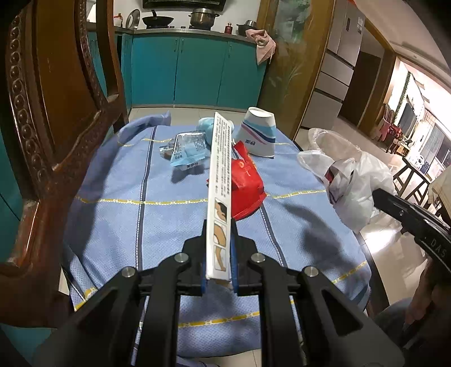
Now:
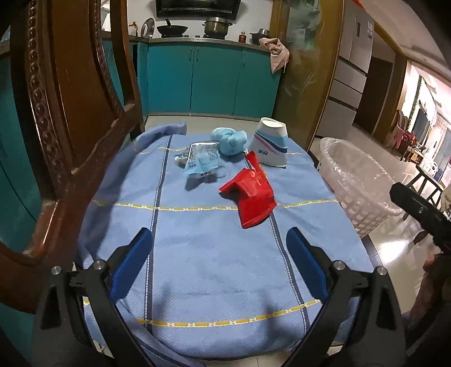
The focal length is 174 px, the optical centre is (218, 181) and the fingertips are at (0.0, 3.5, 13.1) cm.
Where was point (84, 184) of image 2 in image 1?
[66, 181]
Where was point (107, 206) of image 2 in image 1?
[91, 202]
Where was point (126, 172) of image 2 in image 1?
[110, 166]
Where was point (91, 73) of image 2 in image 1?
[73, 62]
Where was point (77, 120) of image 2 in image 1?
[58, 113]
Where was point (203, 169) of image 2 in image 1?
[190, 160]
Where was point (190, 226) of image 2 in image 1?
[179, 220]
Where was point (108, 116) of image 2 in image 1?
[90, 107]
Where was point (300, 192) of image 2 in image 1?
[289, 183]
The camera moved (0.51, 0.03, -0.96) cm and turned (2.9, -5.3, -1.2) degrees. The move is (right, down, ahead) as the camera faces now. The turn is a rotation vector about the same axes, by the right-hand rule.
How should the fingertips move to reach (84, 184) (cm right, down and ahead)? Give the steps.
Match in image 1: (66, 181)
Lens distortion: too large to triangulate
Depth ≈ 14.6 cm
Right of the camera ≈ -14.5 cm
Down from the camera ≈ 0.3 cm
From the fingertips = (right, down, depth) - fingertips = (-14.5, 0.3, 14.6) - (0.0, 3.5, 13.1) = (-14.5, -3.2, 1.5) cm
Would the fingertips close on that exact spot? no
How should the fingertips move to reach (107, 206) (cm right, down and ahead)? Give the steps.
Match in image 1: (91, 202)
Lens distortion: too large to triangulate
Depth ≈ 21.8 cm
Right of the camera ≈ -16.4 cm
Down from the camera ≈ 3.6 cm
From the fingertips = (right, down, depth) - fingertips = (-16.4, 3.6, 21.8) - (0.0, 3.5, 13.1) = (-16.4, 0.1, 8.7) cm
Would the fingertips close on that exact spot? no
